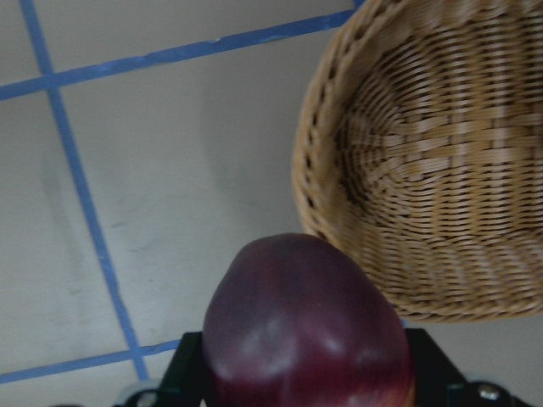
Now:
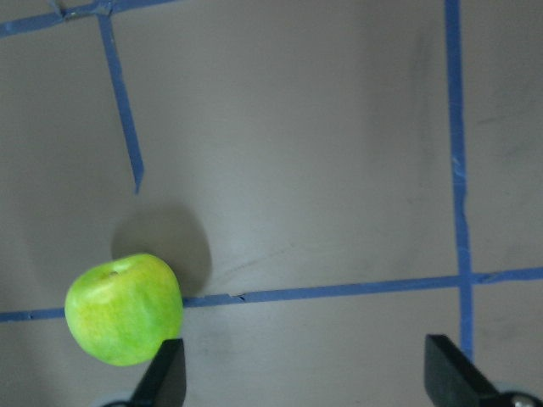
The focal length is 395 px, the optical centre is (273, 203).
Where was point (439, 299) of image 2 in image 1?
[118, 371]
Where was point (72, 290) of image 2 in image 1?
out of view
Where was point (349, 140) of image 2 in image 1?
[7, 246]
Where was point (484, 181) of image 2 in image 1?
[129, 272]
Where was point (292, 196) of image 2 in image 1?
out of view
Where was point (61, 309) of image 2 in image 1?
out of view
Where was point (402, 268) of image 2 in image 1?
[80, 348]
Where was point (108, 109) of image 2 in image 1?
out of view
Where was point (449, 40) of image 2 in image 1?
[70, 162]
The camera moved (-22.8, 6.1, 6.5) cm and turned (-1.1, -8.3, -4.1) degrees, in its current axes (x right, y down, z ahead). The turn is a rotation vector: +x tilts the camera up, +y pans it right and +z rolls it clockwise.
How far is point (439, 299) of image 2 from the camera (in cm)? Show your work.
Match in image 1: (118, 371)
Lens distortion: small
Corrected for the turn = (118, 371) rotated by (1.1, 8.3, 4.1) degrees = (171, 346)
Shift in x = 171 - 439 = -268 px
Pixels from centre = 171 - 273 = -102 px
Depth = (focal length * move right - pixels from centre * move ahead) / shift = (395 * (-22.8) - (-102) * 6.5) / (-268) = (-9006 - (-663)) / (-268) = -8343 / (-268) = 31.1 cm
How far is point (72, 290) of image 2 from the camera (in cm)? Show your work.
Match in image 1: out of view, so can't triangulate
Depth ~ 28.5 cm
